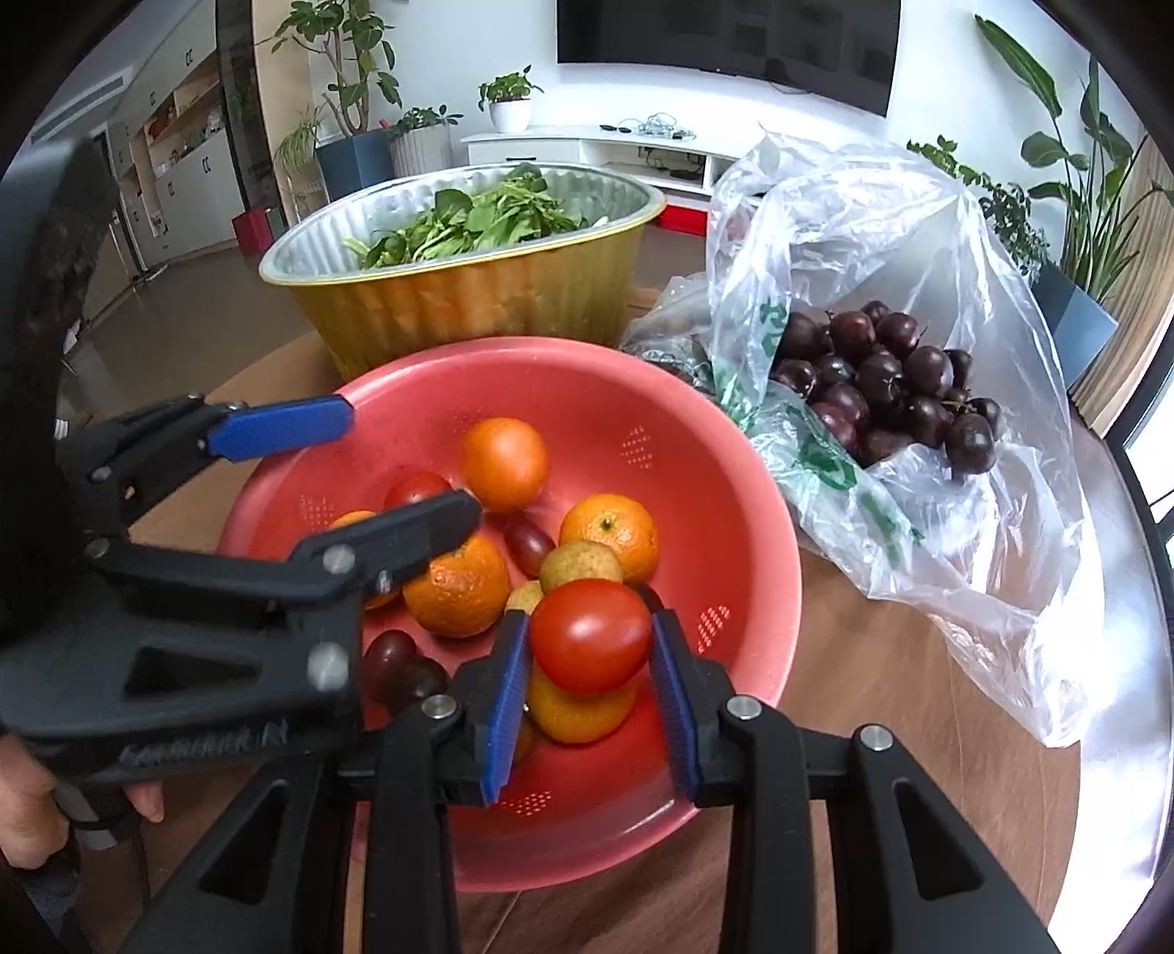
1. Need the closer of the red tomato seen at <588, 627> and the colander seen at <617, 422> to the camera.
The red tomato
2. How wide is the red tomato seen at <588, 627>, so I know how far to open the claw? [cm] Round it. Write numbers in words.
Three centimetres
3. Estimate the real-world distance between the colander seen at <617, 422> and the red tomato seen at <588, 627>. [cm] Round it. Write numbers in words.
Ten centimetres
